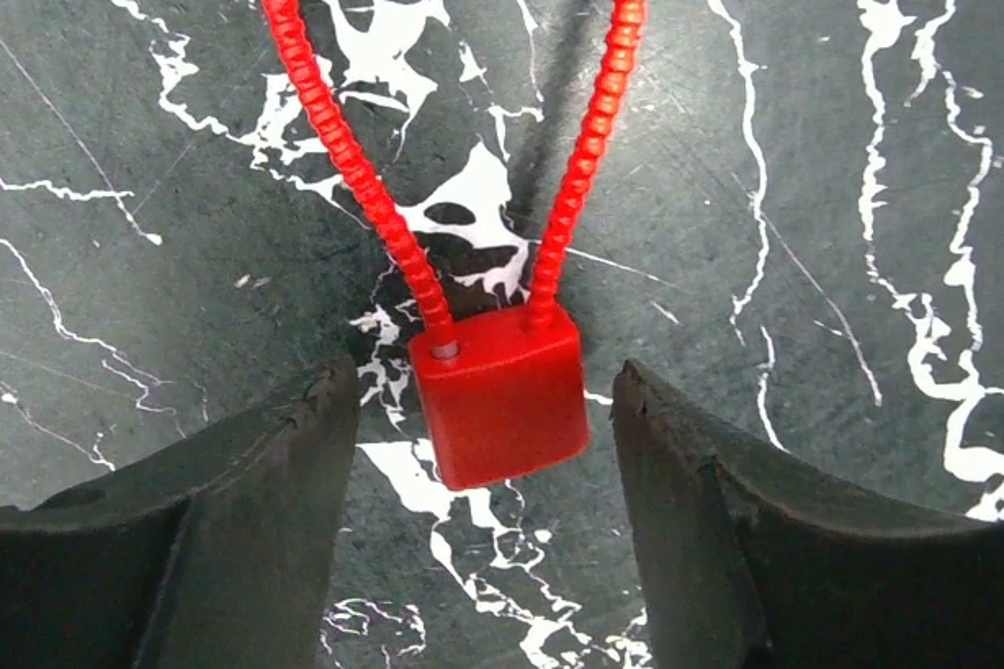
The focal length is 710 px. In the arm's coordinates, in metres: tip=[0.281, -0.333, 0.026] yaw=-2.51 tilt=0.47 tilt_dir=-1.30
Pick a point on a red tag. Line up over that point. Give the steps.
Red tag: at (499, 393)
Where the gripper would land: (483, 370)
Gap right in the image ≈ 0.001 m
Gap up in the image ≈ 0.002 m
Image right, in the arm's axes = (cos(yaw), sin(yaw)) = (cos(-2.51), sin(-2.51)) = (-0.807, -0.590)
Image up, in the arm's axes = (-sin(yaw), cos(yaw)) = (0.590, -0.807)
Move = gap right × image right + gap up × image up = 0.001 × (-0.807, -0.590) + 0.002 × (0.590, -0.807) = (0.000, -0.002) m
Target = tip + move = (0.281, -0.333) + (0.000, -0.002) = (0.281, -0.335) m
Length of the move = √(0.000² + (-0.002)²) = 0.002 m
Lined up already (within 0.02 m)? 0.002 < 0.02, so yes
